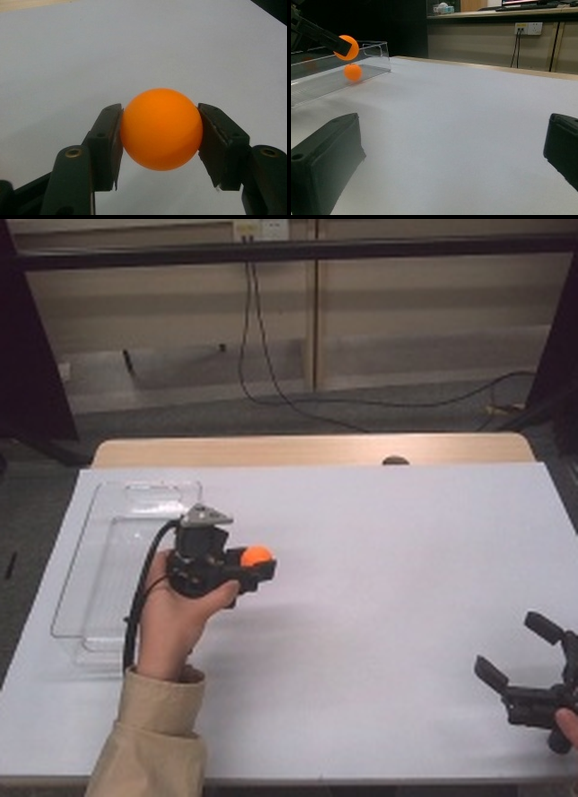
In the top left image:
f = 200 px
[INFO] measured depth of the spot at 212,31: 347 millimetres
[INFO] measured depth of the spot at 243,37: 362 millimetres
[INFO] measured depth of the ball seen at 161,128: 72 millimetres
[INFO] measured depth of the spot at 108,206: 162 millimetres
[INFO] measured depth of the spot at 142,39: 290 millimetres
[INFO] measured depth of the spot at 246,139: 68 millimetres
